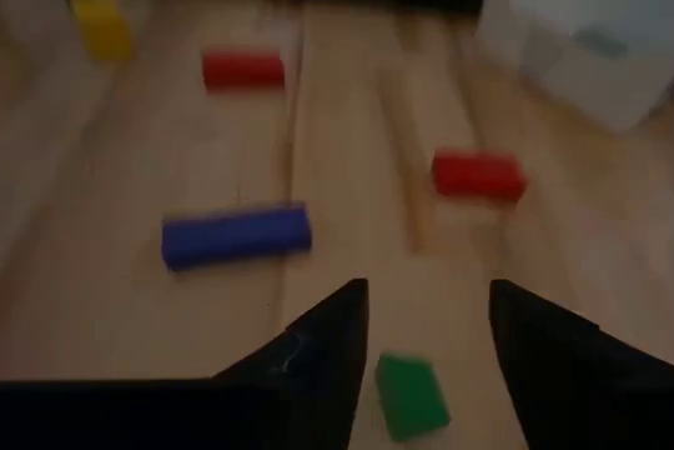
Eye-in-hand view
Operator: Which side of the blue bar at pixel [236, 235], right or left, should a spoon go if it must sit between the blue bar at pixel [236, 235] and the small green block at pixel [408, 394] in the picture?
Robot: right
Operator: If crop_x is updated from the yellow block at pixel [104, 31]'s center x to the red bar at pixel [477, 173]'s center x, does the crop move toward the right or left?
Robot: right
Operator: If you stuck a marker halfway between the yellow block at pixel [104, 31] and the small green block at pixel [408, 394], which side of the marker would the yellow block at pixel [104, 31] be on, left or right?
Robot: left
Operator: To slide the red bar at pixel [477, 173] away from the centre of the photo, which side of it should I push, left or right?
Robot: left
